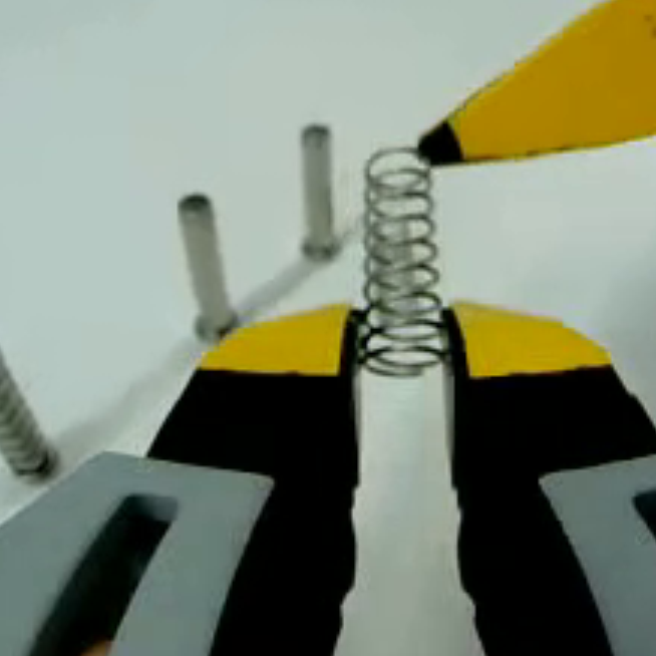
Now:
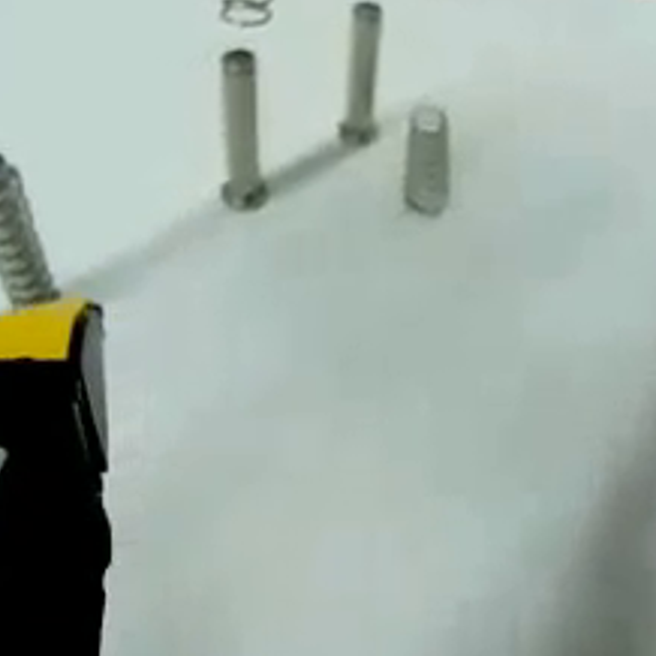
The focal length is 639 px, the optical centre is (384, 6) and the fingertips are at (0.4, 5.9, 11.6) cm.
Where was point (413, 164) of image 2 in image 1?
[378, 270]
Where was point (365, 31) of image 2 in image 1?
[315, 153]
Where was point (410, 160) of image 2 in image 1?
[372, 267]
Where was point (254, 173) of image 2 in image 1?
[224, 305]
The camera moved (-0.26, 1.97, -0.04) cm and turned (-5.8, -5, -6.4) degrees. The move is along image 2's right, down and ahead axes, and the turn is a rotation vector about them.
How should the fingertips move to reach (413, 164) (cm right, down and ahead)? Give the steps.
In image 1: (378, 270)
Lens distortion: too large to triangulate
Depth by eye: about 23.7 cm
Right of the camera = (x - centre x) * depth / focal length = (413 - 384) * 23.7 / 639 = 1.1 cm
Down from the camera = (y - centre y) * depth / focal length = (164 - 6) * 23.7 / 639 = 5.9 cm
Offset = (right, down, depth) - fingertips = (1.1, 5.9, 23.7) - (0.4, 5.9, 11.6) = (0.7, 0.0, 12.1) cm
Is that point where the fingertips would close? no
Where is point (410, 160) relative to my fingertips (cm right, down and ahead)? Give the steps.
In image 1: (372, 267)
Lens distortion: too large to triangulate
Depth by eye: about 24.1 cm
Right of the camera = (x - centre x) * depth / focal length = (410 - 384) * 24.1 / 639 = 1.0 cm
Down from the camera = (y - centre y) * depth / focal length = (160 - 6) * 24.1 / 639 = 5.8 cm
Offset = (right, down, depth) - fingertips = (1.0, 5.8, 24.1) - (0.4, 5.9, 11.6) = (0.6, -0.1, 12.5) cm
Is that point where the fingertips would close? no
